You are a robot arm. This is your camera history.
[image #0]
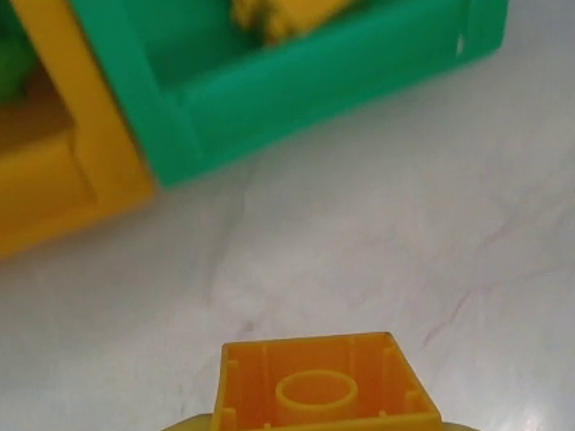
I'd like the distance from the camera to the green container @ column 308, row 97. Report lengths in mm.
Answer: 171
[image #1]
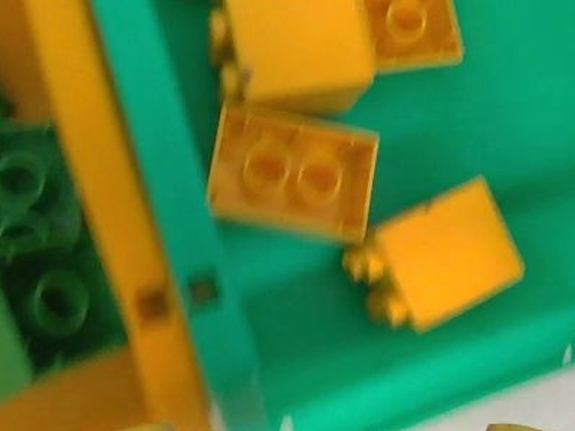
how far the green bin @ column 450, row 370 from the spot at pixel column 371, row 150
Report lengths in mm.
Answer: 68
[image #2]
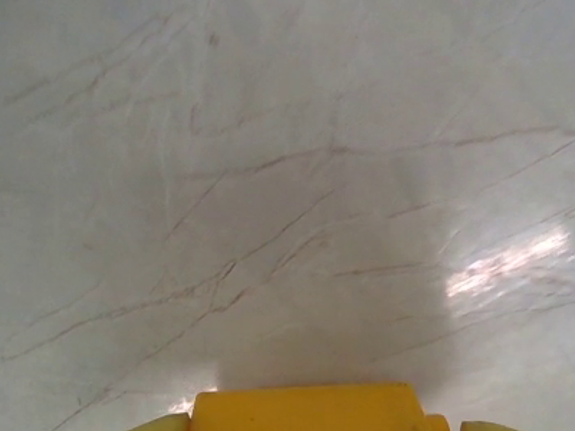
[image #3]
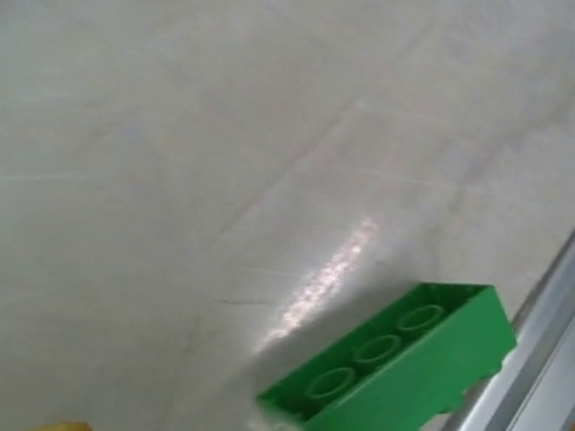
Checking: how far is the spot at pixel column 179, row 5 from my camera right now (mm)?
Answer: 151
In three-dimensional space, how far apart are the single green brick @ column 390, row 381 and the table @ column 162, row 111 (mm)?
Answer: 88
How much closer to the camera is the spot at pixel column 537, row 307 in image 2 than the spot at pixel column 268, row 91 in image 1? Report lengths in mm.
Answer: 49
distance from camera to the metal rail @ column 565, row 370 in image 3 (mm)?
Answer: 191
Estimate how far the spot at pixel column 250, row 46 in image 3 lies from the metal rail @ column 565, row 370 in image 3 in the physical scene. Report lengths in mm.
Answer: 152
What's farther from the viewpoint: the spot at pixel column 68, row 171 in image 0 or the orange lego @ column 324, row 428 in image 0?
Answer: spot at pixel column 68, row 171 in image 0
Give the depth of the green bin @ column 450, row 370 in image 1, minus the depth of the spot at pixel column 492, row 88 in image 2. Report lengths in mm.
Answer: 47
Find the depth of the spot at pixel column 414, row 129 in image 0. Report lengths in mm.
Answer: 211
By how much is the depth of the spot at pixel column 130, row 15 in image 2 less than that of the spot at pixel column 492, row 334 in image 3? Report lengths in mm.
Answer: 46
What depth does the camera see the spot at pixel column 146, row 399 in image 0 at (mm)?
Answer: 191
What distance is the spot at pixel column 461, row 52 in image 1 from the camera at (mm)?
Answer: 182
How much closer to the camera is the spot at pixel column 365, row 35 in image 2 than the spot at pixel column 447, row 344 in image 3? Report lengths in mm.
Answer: 41
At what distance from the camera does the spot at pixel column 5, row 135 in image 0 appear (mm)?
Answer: 192
